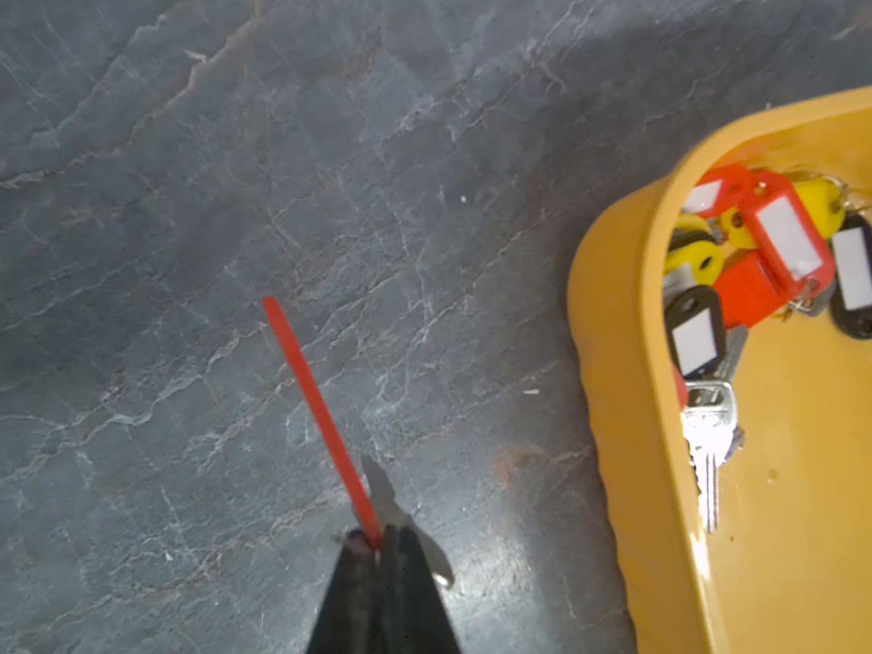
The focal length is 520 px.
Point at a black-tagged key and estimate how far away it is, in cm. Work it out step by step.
Location: (858, 305)
Endpoints: (841, 224), (866, 339)
Size in pixels = sqrt((866 - 841)^2 + (339 - 224)^2) = 118 px
Physical size ≈ 4.4 cm
Depth = focal length * physical size / size in pixels = 520 * 4.4 / 118 = 19.4 cm
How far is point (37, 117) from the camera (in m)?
0.175
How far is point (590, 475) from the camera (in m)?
0.194
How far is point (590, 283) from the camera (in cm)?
16.8
